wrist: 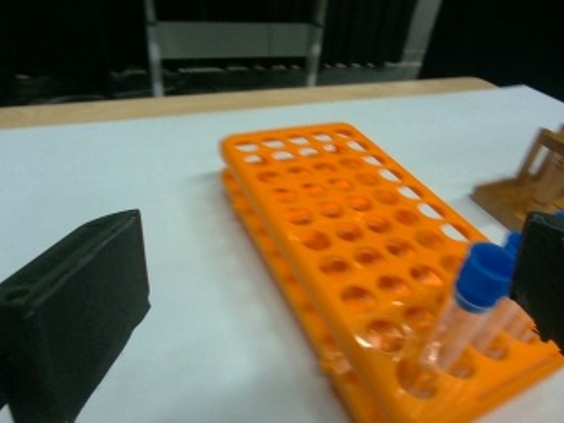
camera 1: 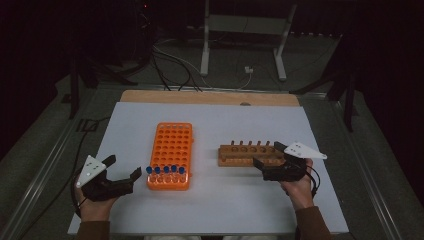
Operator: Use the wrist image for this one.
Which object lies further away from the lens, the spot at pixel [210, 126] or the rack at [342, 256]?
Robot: the spot at pixel [210, 126]
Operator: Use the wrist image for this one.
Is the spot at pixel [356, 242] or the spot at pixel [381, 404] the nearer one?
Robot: the spot at pixel [381, 404]
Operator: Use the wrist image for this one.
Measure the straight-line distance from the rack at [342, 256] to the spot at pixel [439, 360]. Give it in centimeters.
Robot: about 7.2 centimetres
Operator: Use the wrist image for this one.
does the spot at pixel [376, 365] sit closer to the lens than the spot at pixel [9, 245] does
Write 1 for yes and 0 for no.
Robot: 1
